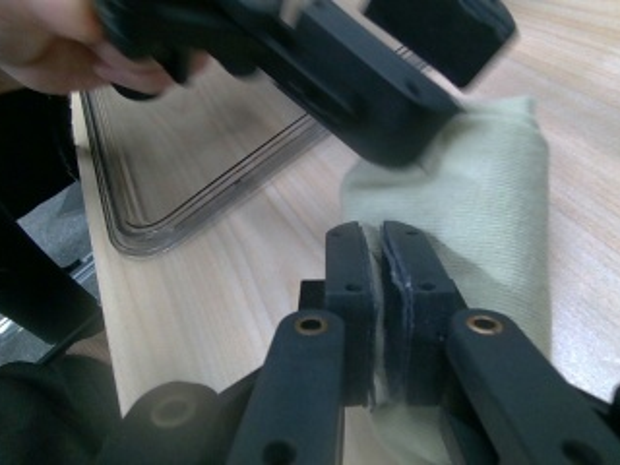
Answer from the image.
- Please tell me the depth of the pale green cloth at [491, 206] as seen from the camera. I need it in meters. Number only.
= 0.083
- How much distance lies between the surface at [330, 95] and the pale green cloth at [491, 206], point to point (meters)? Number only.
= 0.042
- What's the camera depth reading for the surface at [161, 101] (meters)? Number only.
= 0.251
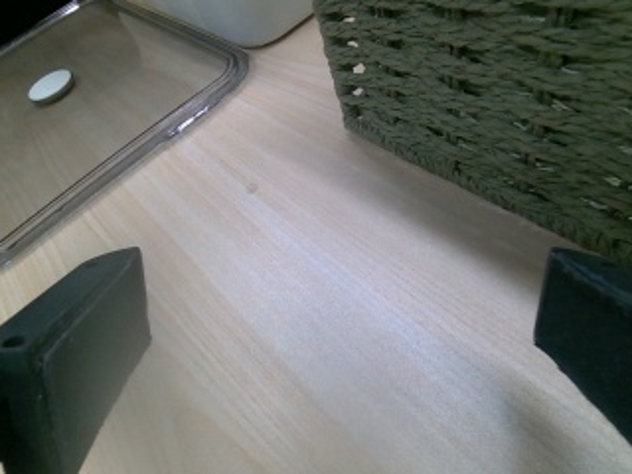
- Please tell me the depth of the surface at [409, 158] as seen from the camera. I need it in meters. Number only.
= 0.178
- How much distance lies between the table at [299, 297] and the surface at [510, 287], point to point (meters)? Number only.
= 0.071
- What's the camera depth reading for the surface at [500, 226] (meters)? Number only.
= 0.152
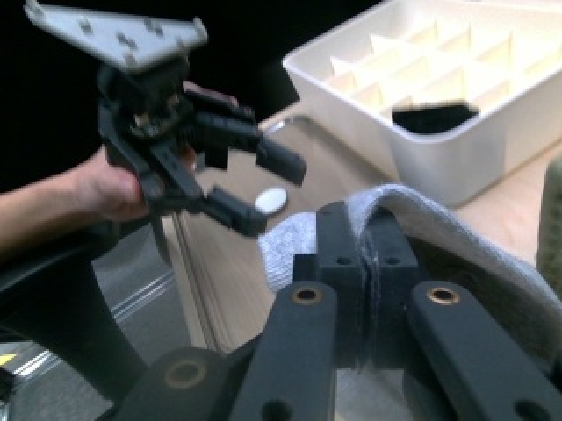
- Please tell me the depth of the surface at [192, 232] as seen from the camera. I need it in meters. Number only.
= 0.414
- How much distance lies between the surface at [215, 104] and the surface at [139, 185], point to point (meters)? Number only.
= 0.079
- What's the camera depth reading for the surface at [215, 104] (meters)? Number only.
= 0.284
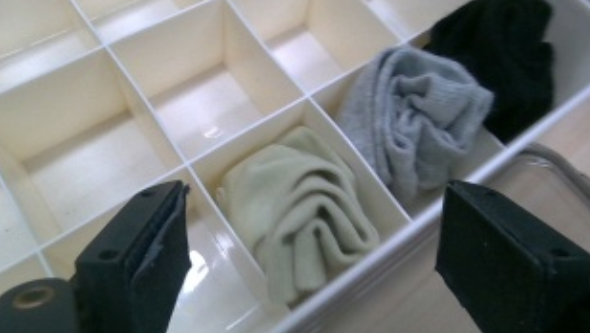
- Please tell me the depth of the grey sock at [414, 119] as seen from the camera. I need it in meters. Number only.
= 0.160
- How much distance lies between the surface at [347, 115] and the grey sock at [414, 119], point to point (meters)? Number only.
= 0.030
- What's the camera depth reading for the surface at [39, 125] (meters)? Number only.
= 0.175
